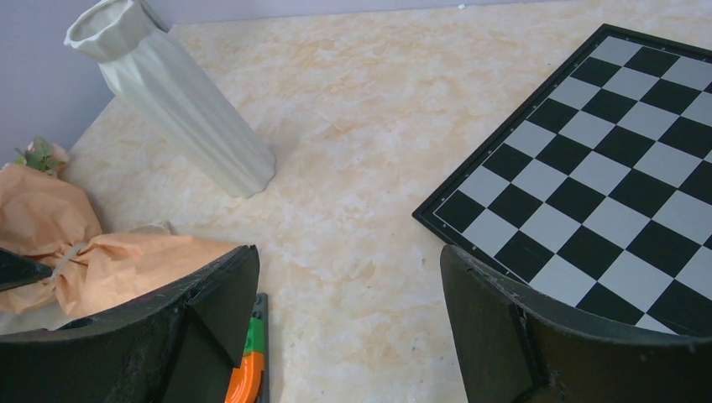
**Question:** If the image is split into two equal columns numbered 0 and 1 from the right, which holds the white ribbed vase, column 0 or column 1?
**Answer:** column 1

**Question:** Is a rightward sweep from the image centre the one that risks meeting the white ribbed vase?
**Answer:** no

